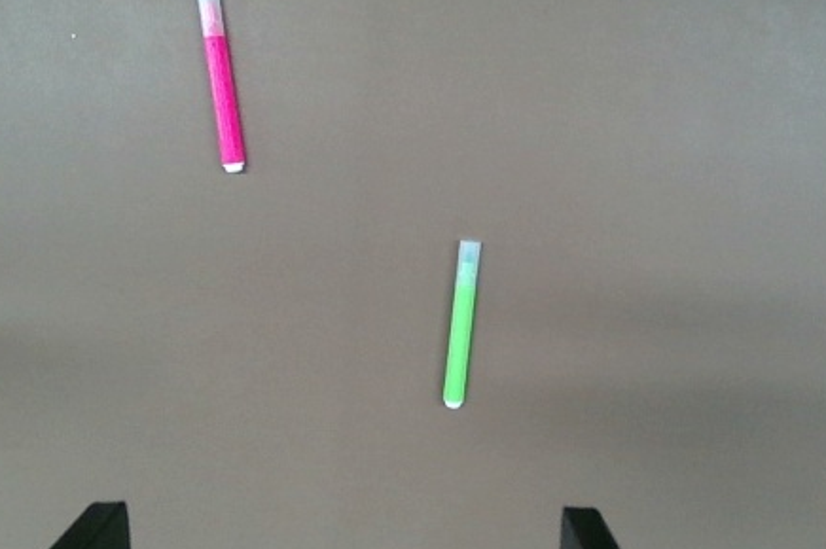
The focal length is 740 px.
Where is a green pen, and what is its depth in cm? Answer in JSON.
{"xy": [459, 322], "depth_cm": 56.8}
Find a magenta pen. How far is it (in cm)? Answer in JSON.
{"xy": [220, 80], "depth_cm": 53.5}
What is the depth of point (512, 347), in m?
0.576
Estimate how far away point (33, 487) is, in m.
0.597
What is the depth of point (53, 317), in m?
0.573
